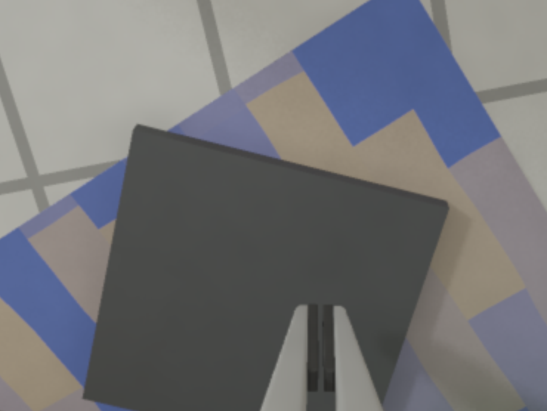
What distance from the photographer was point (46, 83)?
175mm

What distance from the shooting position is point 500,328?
0.618 feet

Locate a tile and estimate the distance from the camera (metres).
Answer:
(244, 277), 0.183 metres

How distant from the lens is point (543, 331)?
18.8 centimetres

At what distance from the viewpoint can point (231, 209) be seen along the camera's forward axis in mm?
177

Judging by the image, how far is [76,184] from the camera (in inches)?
7.18

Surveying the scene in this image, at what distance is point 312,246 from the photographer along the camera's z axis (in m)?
0.18
